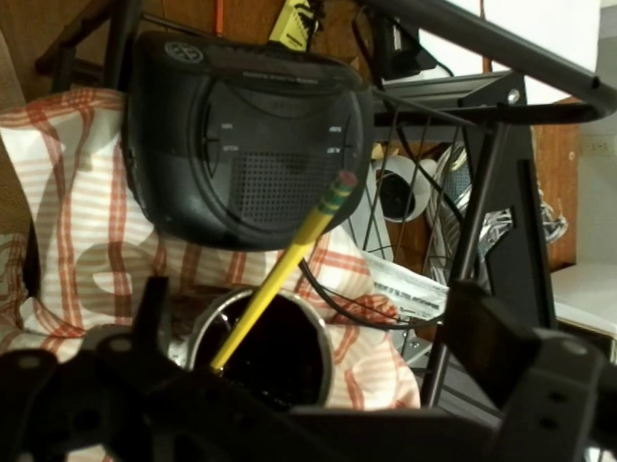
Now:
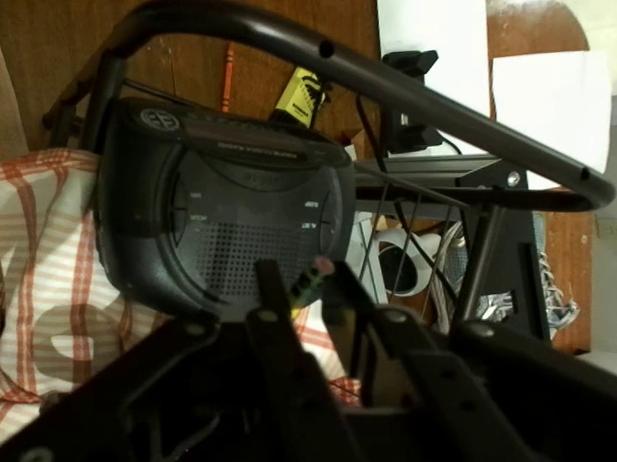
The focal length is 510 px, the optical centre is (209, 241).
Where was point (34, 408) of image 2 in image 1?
[80, 341]
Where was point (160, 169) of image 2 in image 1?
[191, 101]
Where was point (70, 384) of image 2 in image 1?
[113, 318]
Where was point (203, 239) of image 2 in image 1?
[236, 169]
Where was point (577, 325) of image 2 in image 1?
[564, 239]
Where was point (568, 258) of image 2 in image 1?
[556, 175]
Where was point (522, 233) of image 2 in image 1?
[520, 151]
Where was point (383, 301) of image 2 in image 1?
[382, 228]
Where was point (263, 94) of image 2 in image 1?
[255, 25]
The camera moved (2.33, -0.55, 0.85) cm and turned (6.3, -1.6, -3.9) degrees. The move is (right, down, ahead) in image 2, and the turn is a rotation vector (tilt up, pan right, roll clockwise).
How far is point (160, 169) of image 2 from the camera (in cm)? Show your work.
In image 1: (191, 101)
Lens distortion: small
Without the rotation = (191, 101) rotated by (-6.3, 1.6, 3.9) degrees = (213, 159)
Disparity in x = 213 − 160 = 53 px
Pixels from centre = 213 − 209 = 4 px
Depth = (focal length × move right − pixels from centre × move ahead) ÷ disparity = (510 × 2.33 − 4 × 0.85) ÷ 53 = (1188.3 − 3.4) ÷ 53 = 1184.9 ÷ 53 = 22.4 cm
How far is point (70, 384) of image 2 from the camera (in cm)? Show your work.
In image 1: (113, 318)
Lens distortion: small
Without the rotation = (113, 318) rotated by (-6.3, 1.6, 3.9) degrees = (119, 370)
Disparity in x = 119 − 70 = 49 px
Pixels from centre = 119 − 209 = -90 px
Depth = (focal length × move right − pixels from centre × move ahead) ÷ disparity = (510 × 2.33 − (-90) × 0.85) ÷ 49 = (1188.3 − (-76.5)) ÷ 49 = 1264.8 ÷ 49 = 25.8 cm
